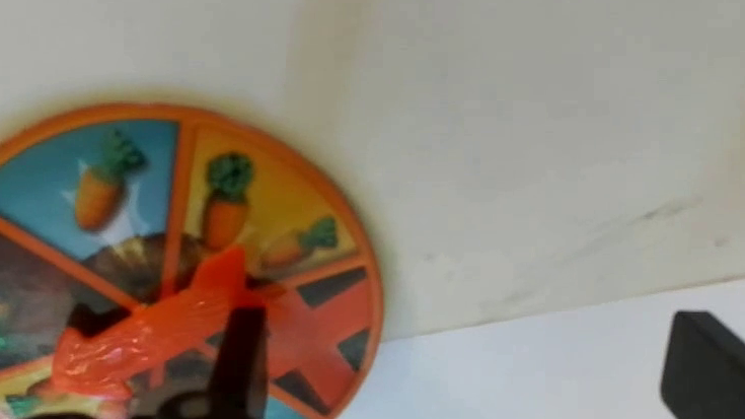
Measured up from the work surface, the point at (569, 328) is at 0.0cm.
